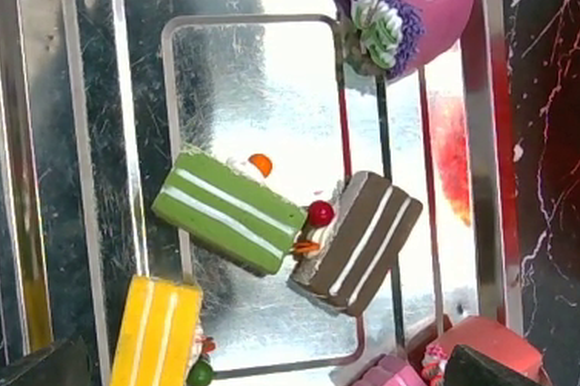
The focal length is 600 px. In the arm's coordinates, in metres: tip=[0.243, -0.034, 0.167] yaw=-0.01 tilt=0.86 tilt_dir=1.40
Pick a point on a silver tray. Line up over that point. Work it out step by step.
Silver tray: at (139, 31)
Spot straight below the gripper: (213, 309)
Gap right in the picture ≈ -0.036 m
Gap up in the picture ≈ 0.134 m
Picture right, in the arm's axes = (cos(yaw), sin(yaw)) = (cos(-0.01), sin(-0.01)) = (1.000, -0.010)
Picture up, in the arm's axes = (-sin(yaw), cos(yaw)) = (0.010, 1.000)
Move = gap right × picture right + gap up × picture up = -0.036 × (1.000, -0.010) + 0.134 × (0.010, 1.000) = (-0.035, 0.134) m
New position = tip + move = (0.243, -0.034) + (-0.035, 0.134) = (0.208, 0.100) m
Length of the move = √((-0.035)² + 0.134²) = 0.138 m
Already lined up (within 0.02 m)? 0.138 ≥ 0.02, so no
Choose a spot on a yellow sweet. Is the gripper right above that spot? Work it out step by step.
Yellow sweet: at (160, 320)
Spot straight below the gripper: (213, 309)
Gap right in the picture ≈ -0.026 m
Gap up in the picture ≈ -0.002 m
Picture right, in the arm's axes = (cos(yaw), sin(yaw)) = (cos(-0.01), sin(-0.01)) = (1.000, -0.010)
Picture up, in the arm's axes = (-sin(yaw), cos(yaw)) = (0.010, 1.000)
Move = gap right × picture right + gap up × picture up = -0.026 × (1.000, -0.010) + (-0.002) × (0.010, 1.000) = (-0.026, -0.002) m
New position = tip + move = (0.243, -0.034) + (-0.026, -0.002) = (0.217, -0.036) m
Length of the move = √((-0.026)² + (-0.002)²) = 0.026 m
Lined up (within 0.02 m)? 0.026 ≥ 0.02, so no
